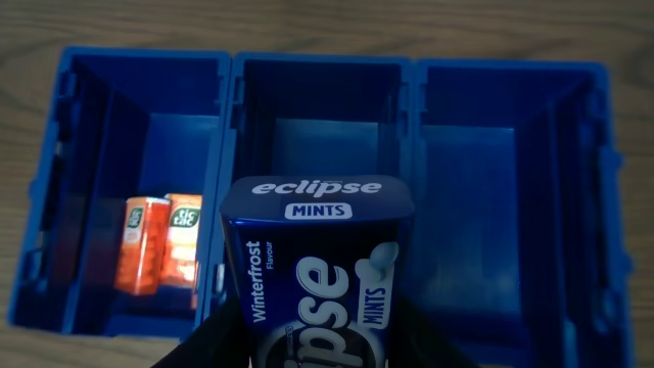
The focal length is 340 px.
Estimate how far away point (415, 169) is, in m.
0.169
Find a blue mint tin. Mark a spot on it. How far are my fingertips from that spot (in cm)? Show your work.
Where the fingertips would meet: at (326, 290), depth ~ 9.9 cm
Blue mint tin: at (317, 277), depth ~ 6.6 cm
Forward = object depth - fingertip depth = 6.6 - 9.9 = -3.3 cm
Right of the fingertips ~ -0.2 cm
Down from the fingertips ~ -1.3 cm
Total distance = sqrt(forward**2 + right**2 + down**2) = sqrt((-3.3)**2 + (-0.2)**2 + (-1.3)**2) = 3.6 cm
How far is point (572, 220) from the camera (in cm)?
18.2
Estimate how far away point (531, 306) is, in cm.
21.4
